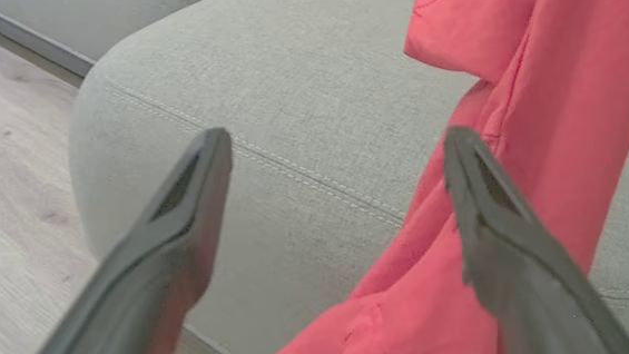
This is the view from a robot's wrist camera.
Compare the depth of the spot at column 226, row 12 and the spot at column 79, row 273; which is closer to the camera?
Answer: the spot at column 226, row 12
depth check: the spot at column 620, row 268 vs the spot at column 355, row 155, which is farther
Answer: the spot at column 355, row 155
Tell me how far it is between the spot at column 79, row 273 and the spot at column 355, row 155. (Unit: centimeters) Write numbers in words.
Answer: fifty-one centimetres
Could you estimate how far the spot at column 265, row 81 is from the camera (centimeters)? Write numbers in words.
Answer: forty-seven centimetres
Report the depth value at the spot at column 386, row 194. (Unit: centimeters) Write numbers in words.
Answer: thirty-nine centimetres
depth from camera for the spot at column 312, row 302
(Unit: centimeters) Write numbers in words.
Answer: forty-three centimetres
